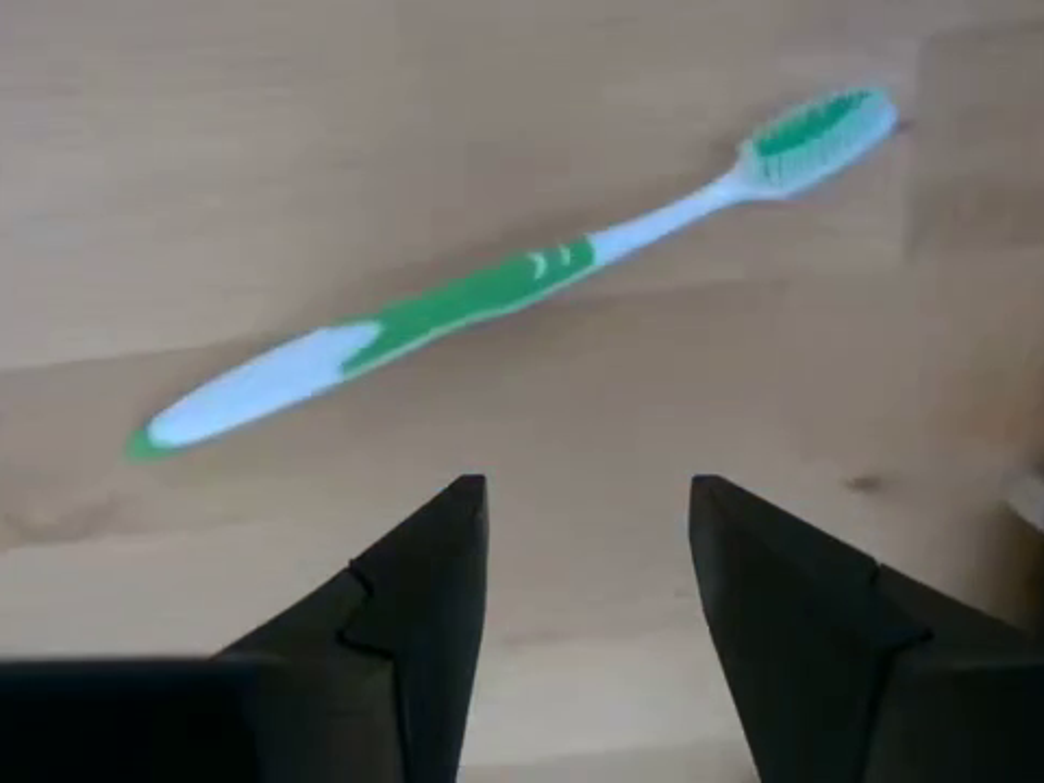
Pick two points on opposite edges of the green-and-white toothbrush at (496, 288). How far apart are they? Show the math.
Real span ≈ 19.3 cm
Endpoints: (136, 454), (895, 106)
Span in the image = sqrt((895 - 136)^2 + (454 - 106)^2) = 835 px
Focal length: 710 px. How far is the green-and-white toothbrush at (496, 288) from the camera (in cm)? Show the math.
Distance = focal length * real span / span in the image = 710 * 19.3 / 835 = 16.4 cm
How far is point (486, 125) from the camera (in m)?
0.15
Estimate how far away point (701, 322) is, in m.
0.16
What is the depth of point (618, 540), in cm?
18.5
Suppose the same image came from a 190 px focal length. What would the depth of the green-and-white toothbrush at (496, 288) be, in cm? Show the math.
Distance = focal length * real span / span in the image = 190 * 19.3 / 835 = 4.4 cm
